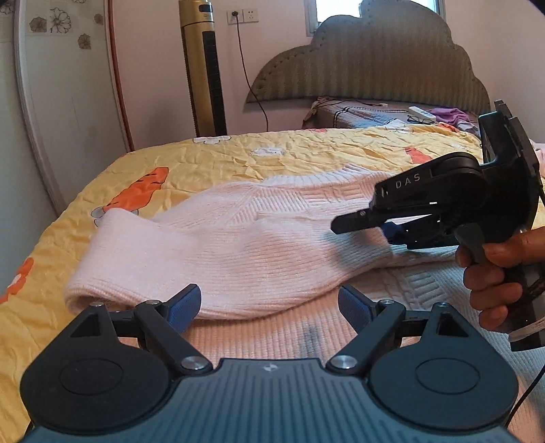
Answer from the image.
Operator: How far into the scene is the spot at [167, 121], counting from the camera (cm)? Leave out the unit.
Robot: 130.1
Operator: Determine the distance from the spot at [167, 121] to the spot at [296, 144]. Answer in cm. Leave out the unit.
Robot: 106.7
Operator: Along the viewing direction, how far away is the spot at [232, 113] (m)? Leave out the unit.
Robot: 1.321
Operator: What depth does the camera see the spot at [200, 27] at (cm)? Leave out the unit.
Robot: 69.0
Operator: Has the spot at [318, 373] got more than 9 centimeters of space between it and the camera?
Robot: no
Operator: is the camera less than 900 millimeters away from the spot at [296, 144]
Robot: yes
